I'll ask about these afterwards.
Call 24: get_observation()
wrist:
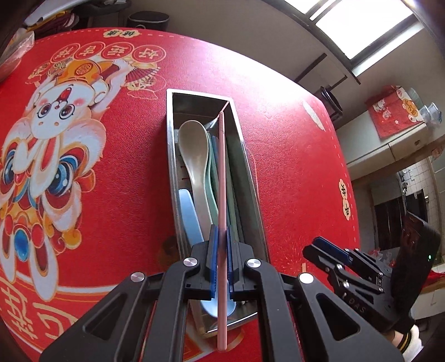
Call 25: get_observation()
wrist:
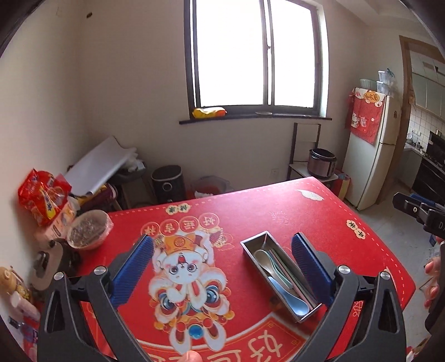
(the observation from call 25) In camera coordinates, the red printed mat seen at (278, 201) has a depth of 684 mm.
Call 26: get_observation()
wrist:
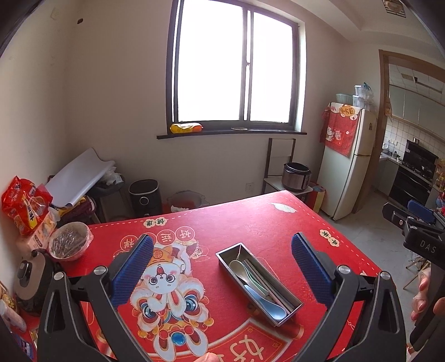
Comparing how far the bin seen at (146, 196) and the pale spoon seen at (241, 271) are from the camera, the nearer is the pale spoon.
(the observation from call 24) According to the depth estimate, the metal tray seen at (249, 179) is 196 mm from the camera.
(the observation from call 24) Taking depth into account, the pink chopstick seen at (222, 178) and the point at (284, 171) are 180 mm apart.
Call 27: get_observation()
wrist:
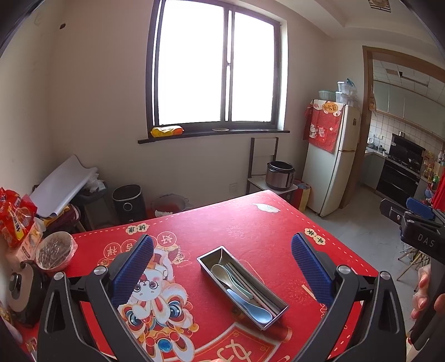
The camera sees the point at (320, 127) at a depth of 1614 mm.
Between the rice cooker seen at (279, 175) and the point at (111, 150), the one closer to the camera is the point at (111, 150).
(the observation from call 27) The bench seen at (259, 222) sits 686 mm from the camera.
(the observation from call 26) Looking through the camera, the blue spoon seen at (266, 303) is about 352 mm away.
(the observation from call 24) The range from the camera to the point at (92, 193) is 150 mm.
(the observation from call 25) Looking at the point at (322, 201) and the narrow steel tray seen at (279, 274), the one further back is the point at (322, 201).
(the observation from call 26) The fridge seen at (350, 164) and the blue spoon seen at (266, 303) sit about 1748 mm from each other.
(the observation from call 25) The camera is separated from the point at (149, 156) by 1262 mm.
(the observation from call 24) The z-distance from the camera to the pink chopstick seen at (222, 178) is 147 mm.
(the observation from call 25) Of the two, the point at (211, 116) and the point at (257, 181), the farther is the point at (257, 181).
